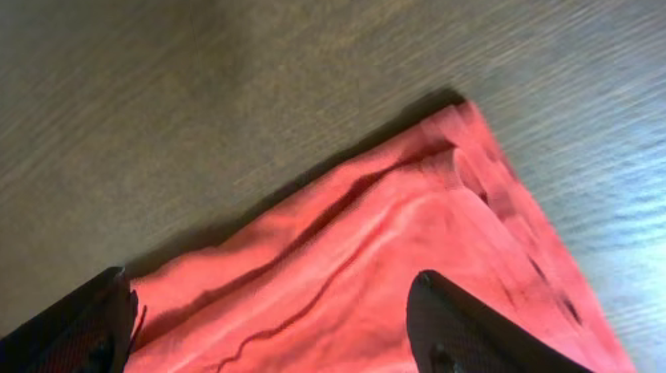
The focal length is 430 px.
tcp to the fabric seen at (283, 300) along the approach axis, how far 0.086 m
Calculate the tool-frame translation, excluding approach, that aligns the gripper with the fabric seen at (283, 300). right by 0.006 m; down by 0.091 m
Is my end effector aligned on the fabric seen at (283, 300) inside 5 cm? no
